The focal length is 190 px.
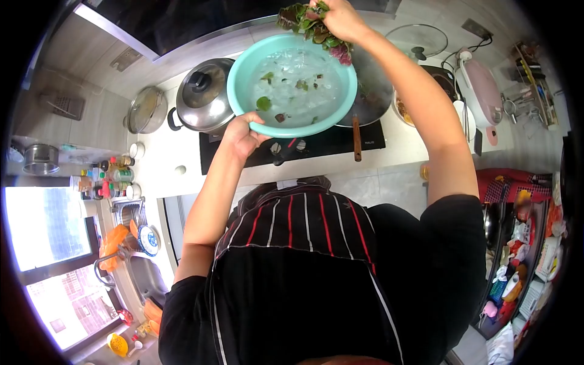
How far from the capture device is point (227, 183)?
1.116 ft

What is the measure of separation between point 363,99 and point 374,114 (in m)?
0.064

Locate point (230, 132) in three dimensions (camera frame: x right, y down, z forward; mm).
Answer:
(-113, -87, 329)

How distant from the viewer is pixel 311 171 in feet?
2.384

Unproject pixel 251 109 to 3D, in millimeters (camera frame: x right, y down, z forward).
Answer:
(-98, -175, 437)

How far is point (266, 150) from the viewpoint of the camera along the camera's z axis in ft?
2.403

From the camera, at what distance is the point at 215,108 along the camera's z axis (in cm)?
51.8

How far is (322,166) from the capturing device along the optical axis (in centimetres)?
71.4

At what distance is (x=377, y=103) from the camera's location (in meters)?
0.523

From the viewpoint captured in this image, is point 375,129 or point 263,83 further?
point 375,129

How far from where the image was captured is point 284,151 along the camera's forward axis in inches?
20.42

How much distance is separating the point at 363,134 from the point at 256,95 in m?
0.456

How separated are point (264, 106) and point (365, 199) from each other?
50.46 inches

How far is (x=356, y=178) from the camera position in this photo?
1372 millimetres

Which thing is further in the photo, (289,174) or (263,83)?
(289,174)

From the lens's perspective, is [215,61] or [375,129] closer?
[215,61]

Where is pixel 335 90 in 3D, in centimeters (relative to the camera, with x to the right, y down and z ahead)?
(10.5, -21.2, 40.1)

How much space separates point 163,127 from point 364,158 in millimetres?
966

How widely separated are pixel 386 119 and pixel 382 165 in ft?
0.627

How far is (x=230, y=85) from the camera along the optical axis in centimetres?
37.2

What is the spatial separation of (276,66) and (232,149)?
280mm
